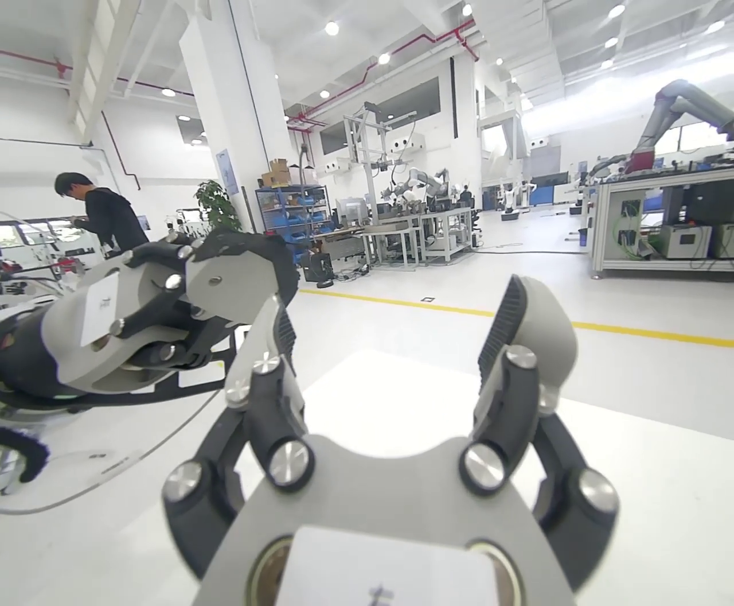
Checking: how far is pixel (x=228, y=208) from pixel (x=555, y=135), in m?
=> 7.04 meters
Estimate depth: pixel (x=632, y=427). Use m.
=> 0.33 meters
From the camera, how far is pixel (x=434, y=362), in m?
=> 1.67 meters
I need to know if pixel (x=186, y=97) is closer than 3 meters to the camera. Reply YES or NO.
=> NO
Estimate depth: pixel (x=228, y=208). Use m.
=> 4.57 meters
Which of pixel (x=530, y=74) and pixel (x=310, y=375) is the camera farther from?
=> pixel (x=530, y=74)
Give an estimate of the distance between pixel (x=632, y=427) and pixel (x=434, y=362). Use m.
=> 1.38 meters
